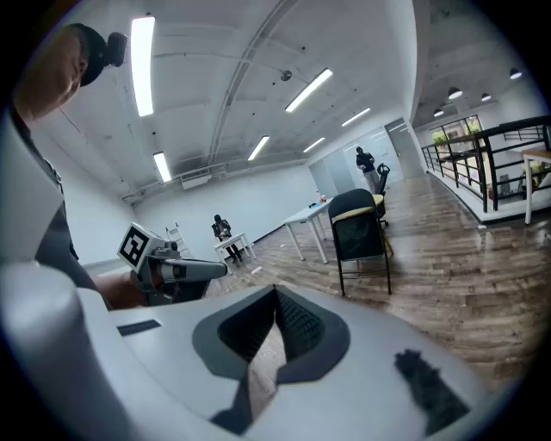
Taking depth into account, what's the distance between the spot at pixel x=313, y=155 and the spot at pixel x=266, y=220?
4.43 meters

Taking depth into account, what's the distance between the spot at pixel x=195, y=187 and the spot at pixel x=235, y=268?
3.27 meters

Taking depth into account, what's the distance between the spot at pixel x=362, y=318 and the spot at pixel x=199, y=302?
0.11 meters

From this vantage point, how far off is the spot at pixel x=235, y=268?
3.23 meters

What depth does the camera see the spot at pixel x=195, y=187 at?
4.16 meters

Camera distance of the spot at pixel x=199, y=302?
0.07 meters

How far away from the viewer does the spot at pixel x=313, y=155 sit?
6.46 meters

